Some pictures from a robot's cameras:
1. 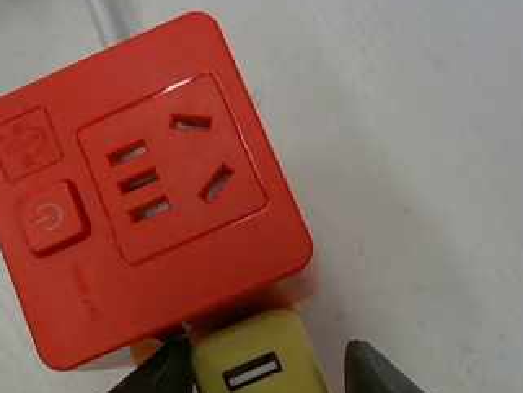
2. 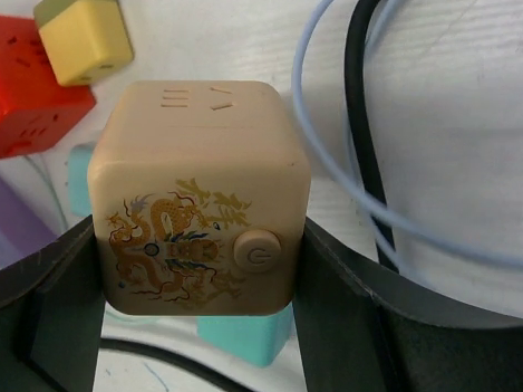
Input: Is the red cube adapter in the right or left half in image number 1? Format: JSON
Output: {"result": "left"}
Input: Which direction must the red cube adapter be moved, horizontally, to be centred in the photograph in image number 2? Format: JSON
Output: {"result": "right"}
